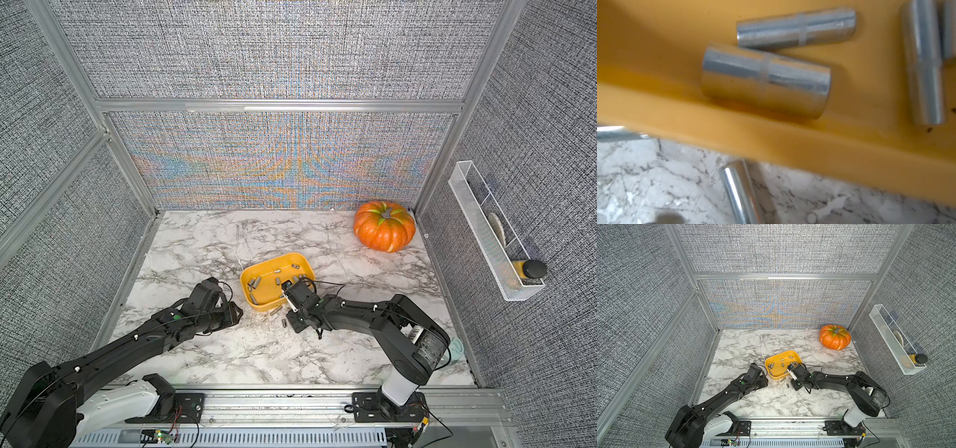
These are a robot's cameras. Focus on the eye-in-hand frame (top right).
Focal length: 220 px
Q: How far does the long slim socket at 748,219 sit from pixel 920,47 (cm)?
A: 9.4 centimeters
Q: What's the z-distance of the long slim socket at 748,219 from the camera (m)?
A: Roughly 0.089 meters.
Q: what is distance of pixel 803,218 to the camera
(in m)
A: 0.095 meters from the camera.
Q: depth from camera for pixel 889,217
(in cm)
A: 9.7 centimeters.
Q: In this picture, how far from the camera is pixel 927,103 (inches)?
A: About 3.6 inches from the camera.
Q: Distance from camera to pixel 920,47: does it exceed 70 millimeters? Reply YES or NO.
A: YES
